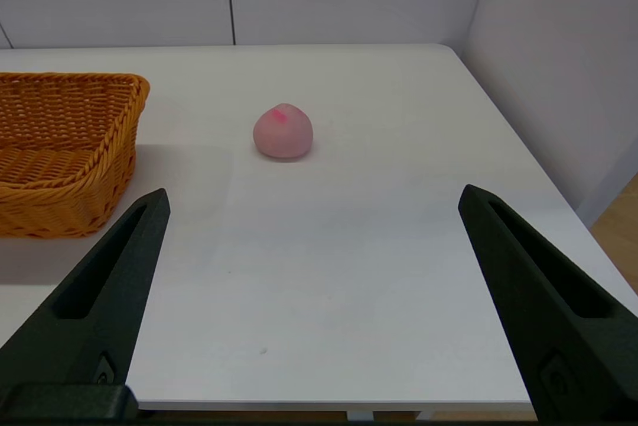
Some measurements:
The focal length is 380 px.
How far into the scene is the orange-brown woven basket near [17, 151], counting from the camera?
44.3 centimetres.
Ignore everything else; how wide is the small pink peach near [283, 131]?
6.5 centimetres.
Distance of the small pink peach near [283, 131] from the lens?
39.4 centimetres.
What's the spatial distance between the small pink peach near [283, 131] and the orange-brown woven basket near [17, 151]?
31.5 centimetres.
